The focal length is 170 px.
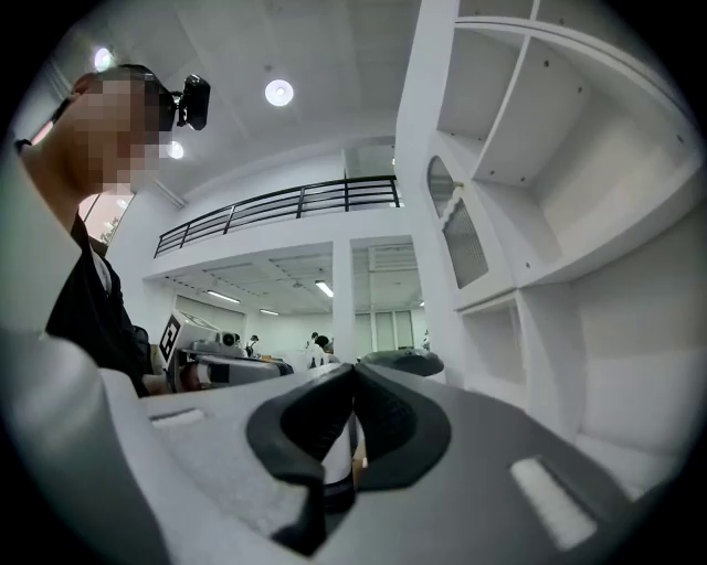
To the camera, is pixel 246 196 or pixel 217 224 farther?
pixel 246 196

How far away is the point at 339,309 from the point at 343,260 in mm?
580

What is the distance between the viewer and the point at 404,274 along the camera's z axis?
3.56 meters

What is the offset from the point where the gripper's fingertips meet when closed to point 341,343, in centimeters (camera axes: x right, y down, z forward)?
(-12.0, 61.5, 157.3)

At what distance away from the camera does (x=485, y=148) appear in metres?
0.28

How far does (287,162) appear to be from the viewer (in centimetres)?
337.1

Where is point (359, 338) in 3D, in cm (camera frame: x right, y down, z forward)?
(20.6, 212.0, 588.0)

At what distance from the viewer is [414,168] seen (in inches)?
57.93

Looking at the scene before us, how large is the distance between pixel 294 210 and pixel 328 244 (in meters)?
1.07

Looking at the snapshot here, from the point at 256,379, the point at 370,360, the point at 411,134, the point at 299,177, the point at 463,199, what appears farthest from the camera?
the point at 299,177

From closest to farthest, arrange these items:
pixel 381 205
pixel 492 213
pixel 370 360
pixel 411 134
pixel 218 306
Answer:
pixel 492 213
pixel 370 360
pixel 411 134
pixel 381 205
pixel 218 306

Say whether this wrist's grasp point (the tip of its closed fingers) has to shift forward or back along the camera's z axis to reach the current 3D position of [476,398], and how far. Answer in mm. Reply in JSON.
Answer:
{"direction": "back", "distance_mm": 54}

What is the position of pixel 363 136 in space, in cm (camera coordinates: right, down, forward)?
(21.7, -311.4, 292.1)

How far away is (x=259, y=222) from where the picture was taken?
8.636 feet

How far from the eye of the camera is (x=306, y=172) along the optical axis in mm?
3207

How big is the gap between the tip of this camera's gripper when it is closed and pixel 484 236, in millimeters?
454

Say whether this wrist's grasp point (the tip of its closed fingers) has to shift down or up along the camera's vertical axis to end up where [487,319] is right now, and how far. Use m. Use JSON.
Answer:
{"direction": "down", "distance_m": 0.092}

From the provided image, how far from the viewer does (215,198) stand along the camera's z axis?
11.140ft

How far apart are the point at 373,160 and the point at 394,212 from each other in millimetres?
2476

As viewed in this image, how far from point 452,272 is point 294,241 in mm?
2054

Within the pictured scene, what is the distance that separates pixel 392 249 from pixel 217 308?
6486 millimetres

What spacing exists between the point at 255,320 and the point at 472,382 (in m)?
6.80

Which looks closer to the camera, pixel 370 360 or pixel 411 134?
pixel 370 360

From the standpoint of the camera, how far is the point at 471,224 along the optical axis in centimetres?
41.4

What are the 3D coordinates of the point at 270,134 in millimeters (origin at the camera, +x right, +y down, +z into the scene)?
(-1825, -3194, 2690)

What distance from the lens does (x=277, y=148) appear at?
3013 mm

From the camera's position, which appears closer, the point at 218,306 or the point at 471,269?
the point at 471,269
